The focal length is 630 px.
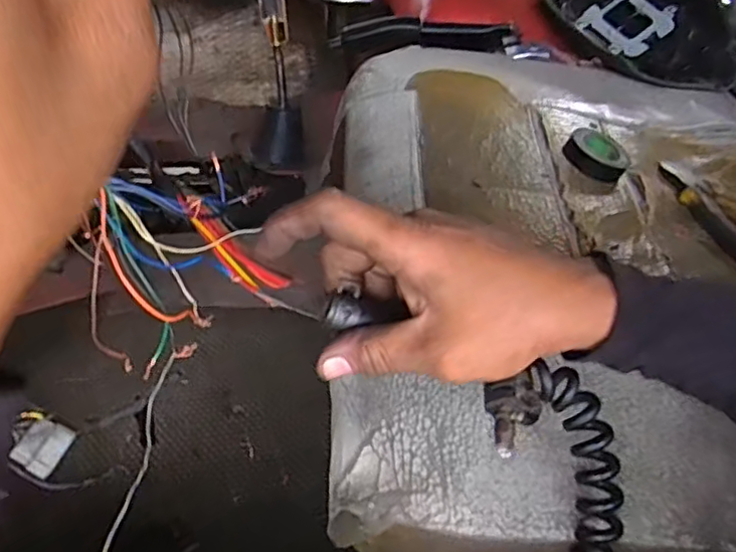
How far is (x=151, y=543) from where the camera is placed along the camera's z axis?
0.608 m

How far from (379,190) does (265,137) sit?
18.67 inches

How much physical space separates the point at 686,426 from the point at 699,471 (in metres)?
0.025

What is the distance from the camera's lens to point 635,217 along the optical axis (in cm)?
48.5

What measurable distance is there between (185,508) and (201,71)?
92.2 cm

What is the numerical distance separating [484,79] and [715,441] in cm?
39.0

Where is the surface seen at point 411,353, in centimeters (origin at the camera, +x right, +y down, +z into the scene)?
(2.0, 3.4, 28.9)

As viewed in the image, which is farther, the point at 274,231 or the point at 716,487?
the point at 716,487

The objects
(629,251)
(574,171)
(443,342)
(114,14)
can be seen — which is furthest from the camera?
(574,171)

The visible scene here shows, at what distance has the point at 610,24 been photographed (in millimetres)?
711

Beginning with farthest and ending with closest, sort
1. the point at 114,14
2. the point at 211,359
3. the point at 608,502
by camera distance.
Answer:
1. the point at 211,359
2. the point at 608,502
3. the point at 114,14

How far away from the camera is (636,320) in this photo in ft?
0.936

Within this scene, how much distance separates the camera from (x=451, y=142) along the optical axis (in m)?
0.515

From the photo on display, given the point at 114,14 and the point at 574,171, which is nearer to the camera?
the point at 114,14

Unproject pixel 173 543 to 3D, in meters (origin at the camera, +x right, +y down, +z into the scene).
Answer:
(-0.183, 0.251, 0.617)

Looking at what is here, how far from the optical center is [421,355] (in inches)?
11.30

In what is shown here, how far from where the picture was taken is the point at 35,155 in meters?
0.115

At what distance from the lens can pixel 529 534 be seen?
0.331 m

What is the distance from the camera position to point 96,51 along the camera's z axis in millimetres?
121

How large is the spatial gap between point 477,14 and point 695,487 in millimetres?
579

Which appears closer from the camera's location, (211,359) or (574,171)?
(574,171)

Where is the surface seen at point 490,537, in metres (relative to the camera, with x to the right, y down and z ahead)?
(0.063, 0.132, 0.331)

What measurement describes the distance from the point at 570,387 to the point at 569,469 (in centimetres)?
5.1
